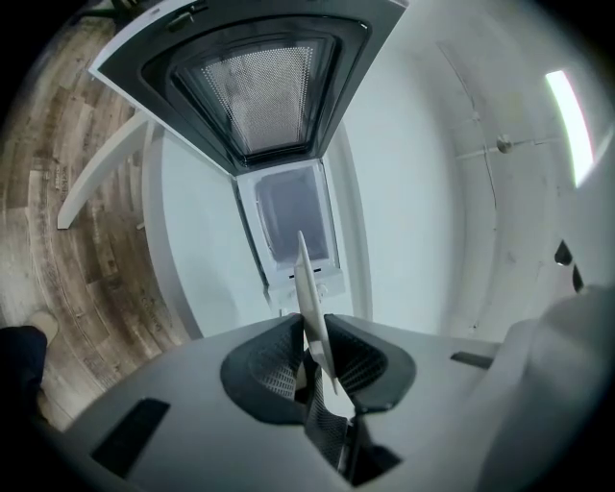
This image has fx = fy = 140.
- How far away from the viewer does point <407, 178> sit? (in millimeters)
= 1149
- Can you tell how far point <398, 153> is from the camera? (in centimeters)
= 109.1
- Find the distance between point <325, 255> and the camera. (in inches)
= 18.1
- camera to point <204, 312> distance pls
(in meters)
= 0.154
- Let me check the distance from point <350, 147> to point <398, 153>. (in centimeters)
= 49.4
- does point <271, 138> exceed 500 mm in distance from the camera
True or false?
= False
